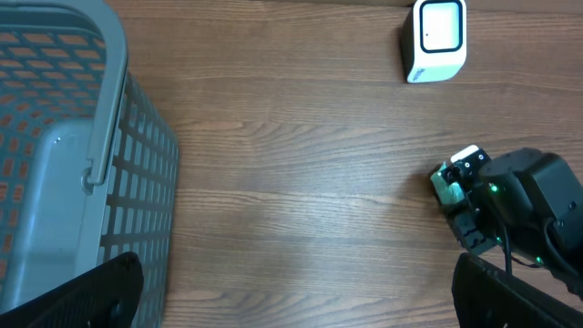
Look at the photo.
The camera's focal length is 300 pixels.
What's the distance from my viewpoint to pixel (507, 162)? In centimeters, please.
30.6 cm.
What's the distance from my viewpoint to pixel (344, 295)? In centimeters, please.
46.9 cm.
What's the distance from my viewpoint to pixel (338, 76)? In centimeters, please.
54.6 cm.
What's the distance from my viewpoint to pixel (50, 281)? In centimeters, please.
45.2 cm.
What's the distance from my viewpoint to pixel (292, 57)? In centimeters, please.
55.2 cm.
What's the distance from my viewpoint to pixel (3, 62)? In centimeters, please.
32.6 cm.
